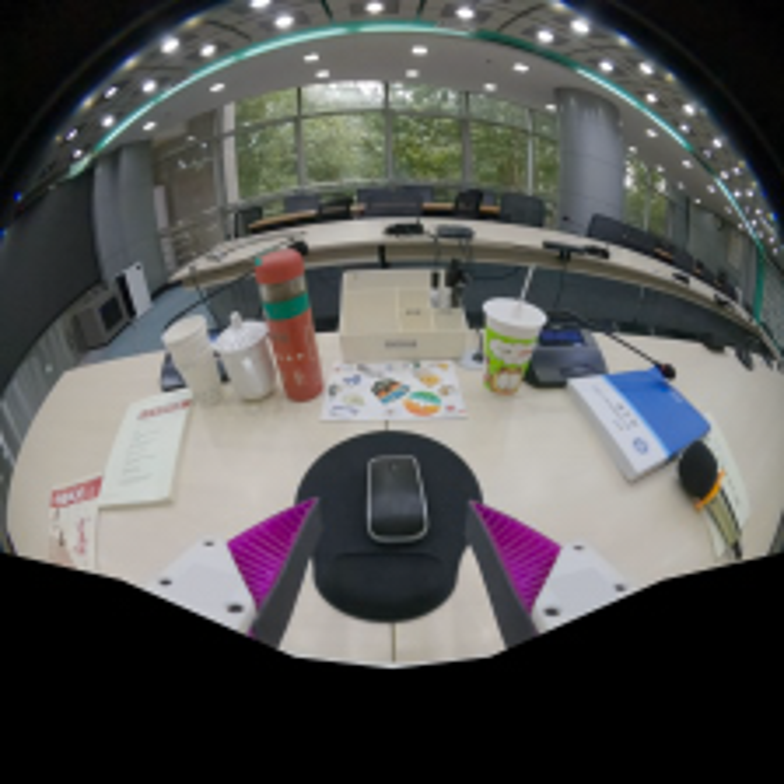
How much is the width of the white box at (x=386, y=313)?
~224mm.
Tell me the distance from the viewpoint to the white box at (x=386, y=313).
~544mm.
how far away is the blue booklet at (x=642, y=421) from the camera in this shot
~362mm.
